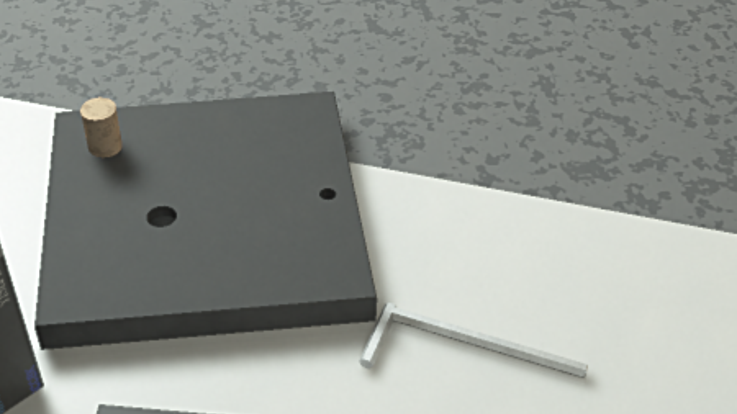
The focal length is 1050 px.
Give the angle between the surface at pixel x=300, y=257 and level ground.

0 degrees.

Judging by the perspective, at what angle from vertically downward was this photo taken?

46 degrees.

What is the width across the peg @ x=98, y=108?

0.01 meters.

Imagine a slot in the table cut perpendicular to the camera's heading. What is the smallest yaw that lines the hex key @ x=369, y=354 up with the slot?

19 degrees.

